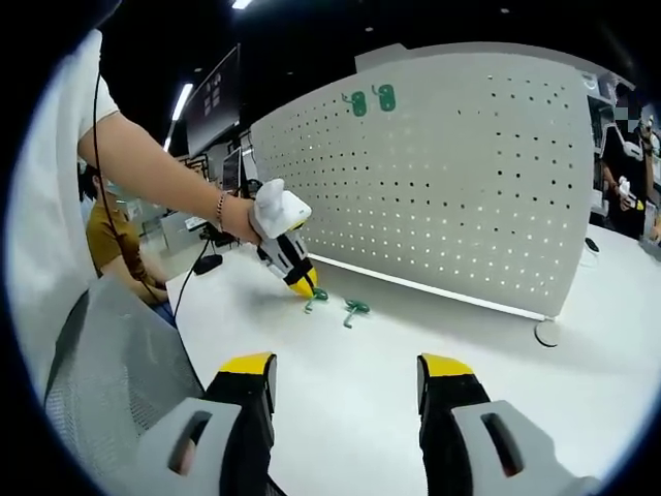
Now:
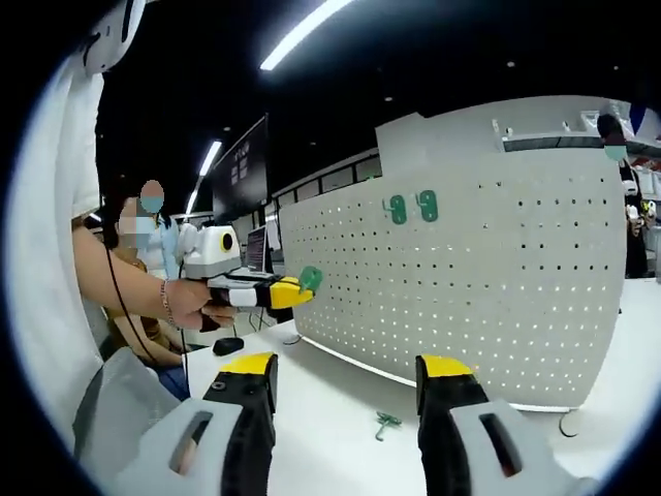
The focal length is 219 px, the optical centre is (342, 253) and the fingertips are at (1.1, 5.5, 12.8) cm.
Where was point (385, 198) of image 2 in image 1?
[347, 95]
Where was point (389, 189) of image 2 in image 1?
[352, 88]
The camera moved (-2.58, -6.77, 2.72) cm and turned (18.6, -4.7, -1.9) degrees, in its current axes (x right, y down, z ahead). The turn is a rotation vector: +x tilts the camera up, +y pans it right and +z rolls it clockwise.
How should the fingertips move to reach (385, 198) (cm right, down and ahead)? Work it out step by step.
In image 1: (347, 95)
Lens distortion: large, but it mostly cancels out here
Without the rotation = (347, 95) rotated by (-18.6, 4.7, 1.9) degrees = (366, 185)
Parallax in x = 366 - 385 = -19 px
Pixels from centre = 366 - 342 = 24 px
Depth = (focal length * move right - pixels from centre * move ahead) / parallax = (219 * (-2.58) - 24 * 2.72) / (-19) = (-565.02 - 65.28) / (-19) = -630.3 / (-19) = 33.2 cm
Right of the camera ≈ 6.8 cm
Down from the camera ≈ -8.6 cm
Offset = (right, down, depth) - fingertips = (6.8, -8.6, 33.2) - (1.1, 5.5, 12.8) = (5.7, -14.1, 20.4) cm
Between the fingers? no
